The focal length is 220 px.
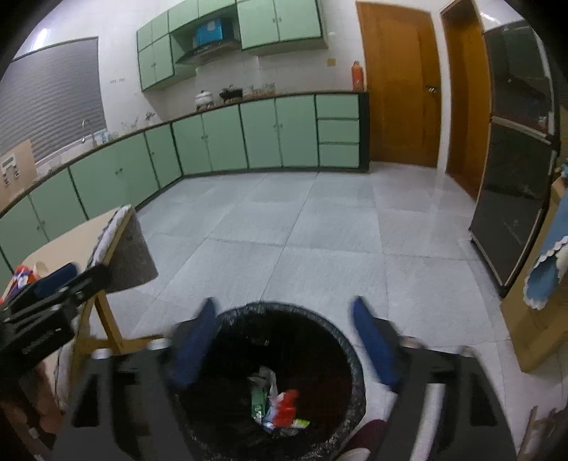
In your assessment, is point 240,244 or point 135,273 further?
point 240,244

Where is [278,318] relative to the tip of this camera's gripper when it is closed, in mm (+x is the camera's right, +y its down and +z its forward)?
(-15, 120, 297)

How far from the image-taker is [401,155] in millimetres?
2192

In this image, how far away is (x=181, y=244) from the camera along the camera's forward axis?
4.072 ft

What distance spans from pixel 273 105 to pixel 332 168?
829mm

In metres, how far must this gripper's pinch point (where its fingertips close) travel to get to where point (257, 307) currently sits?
0.324

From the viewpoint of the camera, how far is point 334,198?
1.538 m

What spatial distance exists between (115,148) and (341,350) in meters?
2.259

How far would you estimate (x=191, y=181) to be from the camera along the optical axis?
233.7cm

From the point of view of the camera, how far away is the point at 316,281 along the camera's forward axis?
90.1 centimetres

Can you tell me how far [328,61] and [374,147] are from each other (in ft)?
3.791

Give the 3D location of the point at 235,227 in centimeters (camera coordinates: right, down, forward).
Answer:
(-30.9, -9.1, 133.1)

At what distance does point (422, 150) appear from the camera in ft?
6.773

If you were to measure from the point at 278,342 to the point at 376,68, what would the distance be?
265.5 centimetres

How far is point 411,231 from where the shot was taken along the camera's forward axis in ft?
3.661

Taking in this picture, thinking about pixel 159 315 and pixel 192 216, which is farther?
pixel 192 216

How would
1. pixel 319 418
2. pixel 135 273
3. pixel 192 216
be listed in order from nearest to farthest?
pixel 319 418, pixel 135 273, pixel 192 216

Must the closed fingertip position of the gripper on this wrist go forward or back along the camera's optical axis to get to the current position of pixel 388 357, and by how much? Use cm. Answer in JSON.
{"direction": "back", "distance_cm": 5.4}

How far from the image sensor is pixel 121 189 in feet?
5.231

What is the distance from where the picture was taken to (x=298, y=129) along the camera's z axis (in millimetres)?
1827

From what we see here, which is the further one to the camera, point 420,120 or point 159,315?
point 420,120

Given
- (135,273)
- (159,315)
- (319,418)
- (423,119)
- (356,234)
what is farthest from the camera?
(423,119)

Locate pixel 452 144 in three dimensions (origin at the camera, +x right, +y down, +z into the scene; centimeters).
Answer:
(192.3, -112.5, 177.6)

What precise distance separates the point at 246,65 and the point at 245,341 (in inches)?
110.51

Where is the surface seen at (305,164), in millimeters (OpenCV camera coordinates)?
(198, -752, 2015)

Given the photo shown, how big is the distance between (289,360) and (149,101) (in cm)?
336.8

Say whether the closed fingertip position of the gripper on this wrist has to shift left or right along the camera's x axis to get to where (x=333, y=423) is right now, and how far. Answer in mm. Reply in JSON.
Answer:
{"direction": "right", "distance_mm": 86}
